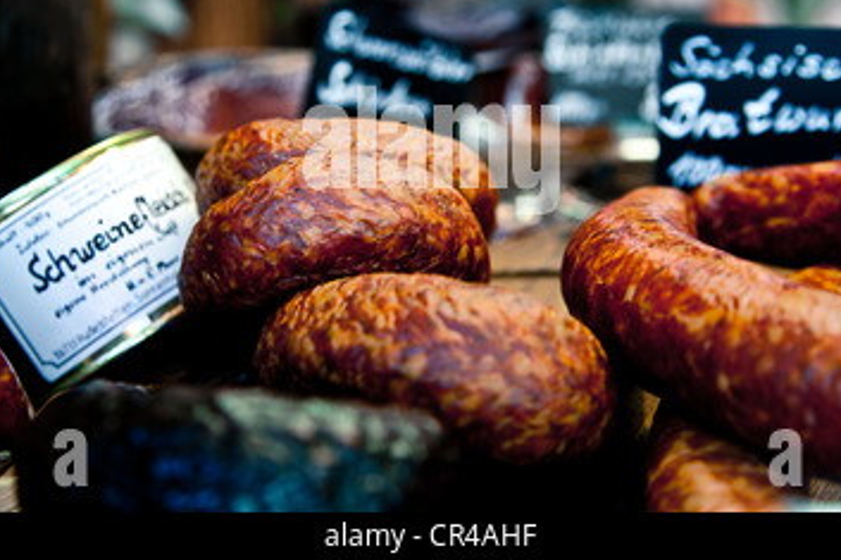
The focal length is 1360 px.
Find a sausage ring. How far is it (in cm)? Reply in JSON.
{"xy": [325, 237], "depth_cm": 47.0}
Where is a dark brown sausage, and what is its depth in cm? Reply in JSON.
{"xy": [446, 361], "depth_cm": 42.3}
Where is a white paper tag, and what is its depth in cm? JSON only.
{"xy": [89, 256], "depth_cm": 53.6}
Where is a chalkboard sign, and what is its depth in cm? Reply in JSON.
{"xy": [787, 96], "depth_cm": 65.6}
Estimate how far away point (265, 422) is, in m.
0.390
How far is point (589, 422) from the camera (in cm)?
43.6
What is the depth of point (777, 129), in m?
0.662
